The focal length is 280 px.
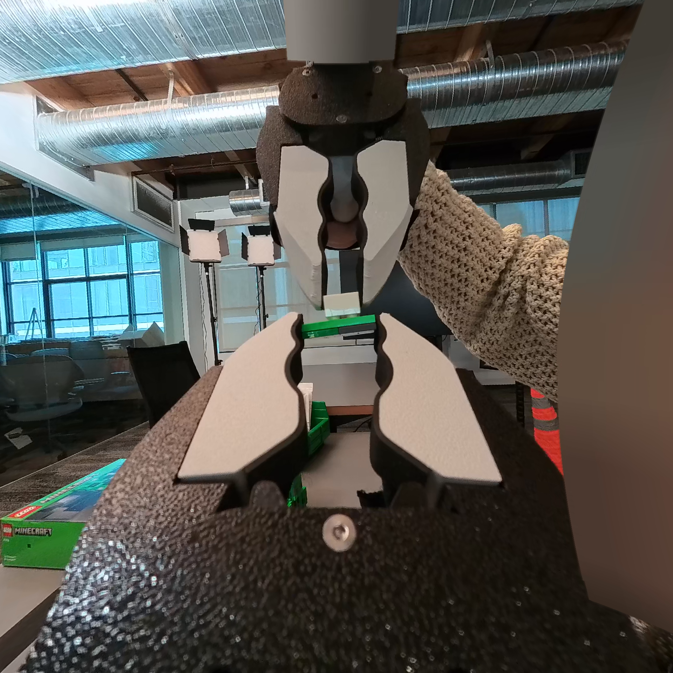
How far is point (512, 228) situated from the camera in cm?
28.4

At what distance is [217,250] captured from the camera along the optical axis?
204.6 cm

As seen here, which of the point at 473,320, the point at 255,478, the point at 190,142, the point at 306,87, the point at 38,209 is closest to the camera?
the point at 255,478

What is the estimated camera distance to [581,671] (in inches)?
1.44

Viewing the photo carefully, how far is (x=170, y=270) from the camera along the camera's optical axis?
4.270m

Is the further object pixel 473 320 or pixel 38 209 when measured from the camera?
pixel 38 209

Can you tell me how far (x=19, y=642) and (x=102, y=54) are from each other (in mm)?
2774

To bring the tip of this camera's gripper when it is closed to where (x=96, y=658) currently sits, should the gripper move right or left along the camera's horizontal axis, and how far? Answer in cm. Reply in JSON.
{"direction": "left", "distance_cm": 3.2}

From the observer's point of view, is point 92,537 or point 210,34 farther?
point 210,34

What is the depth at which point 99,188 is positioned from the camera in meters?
2.933

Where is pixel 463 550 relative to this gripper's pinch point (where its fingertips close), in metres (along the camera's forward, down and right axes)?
(-0.096, 0.045, 0.021)

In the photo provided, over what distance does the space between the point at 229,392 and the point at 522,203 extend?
541.6cm

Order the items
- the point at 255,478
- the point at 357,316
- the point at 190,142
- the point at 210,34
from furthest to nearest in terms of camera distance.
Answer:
the point at 190,142
the point at 210,34
the point at 357,316
the point at 255,478

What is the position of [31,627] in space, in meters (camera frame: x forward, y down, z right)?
(0.354, 0.365, -0.383)

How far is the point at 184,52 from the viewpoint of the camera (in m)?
1.773

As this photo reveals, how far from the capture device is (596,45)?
2.029 metres

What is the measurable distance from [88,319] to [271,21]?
4.778m

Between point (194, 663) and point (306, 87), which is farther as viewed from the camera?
point (306, 87)

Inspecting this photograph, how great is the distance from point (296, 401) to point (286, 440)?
0.013 meters

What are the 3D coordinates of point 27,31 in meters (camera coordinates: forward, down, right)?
(1.613, -1.741, -1.763)

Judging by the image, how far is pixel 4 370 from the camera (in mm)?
2643

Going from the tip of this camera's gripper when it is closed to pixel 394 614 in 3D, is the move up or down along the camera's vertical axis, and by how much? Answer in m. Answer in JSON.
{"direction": "down", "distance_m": 0.049}

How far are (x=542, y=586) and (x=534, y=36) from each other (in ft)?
12.519

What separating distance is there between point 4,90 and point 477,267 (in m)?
3.721

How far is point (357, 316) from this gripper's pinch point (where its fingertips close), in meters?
0.022

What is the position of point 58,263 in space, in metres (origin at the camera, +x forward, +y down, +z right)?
(4.409, -1.147, -4.337)

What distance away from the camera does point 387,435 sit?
71 millimetres
